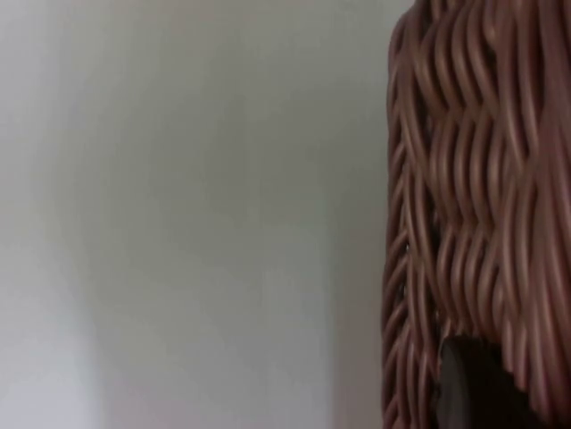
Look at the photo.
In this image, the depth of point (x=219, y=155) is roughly 18.0 cm.
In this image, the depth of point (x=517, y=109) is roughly 10.3 cm.
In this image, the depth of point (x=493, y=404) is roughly 8.4 cm.
